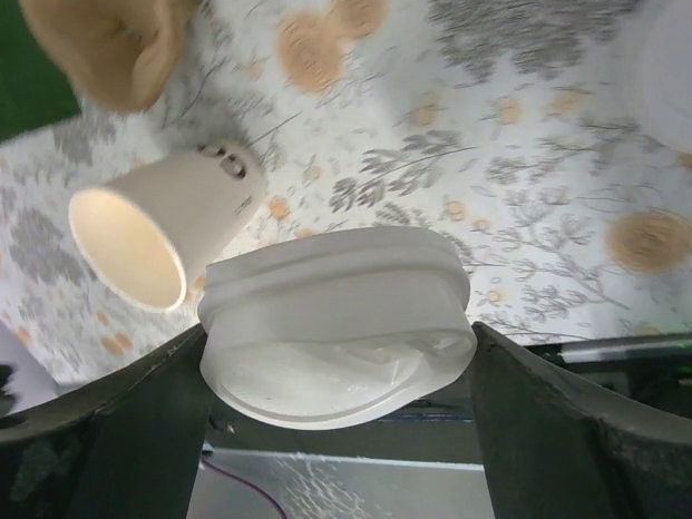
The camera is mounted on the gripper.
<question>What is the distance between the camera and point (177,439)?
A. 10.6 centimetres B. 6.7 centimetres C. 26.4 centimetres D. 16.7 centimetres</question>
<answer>A.</answer>
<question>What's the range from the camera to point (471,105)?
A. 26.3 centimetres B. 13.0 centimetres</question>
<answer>A.</answer>
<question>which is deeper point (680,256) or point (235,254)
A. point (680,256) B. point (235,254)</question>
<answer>B.</answer>
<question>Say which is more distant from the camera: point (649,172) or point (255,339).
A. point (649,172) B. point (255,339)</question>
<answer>A.</answer>
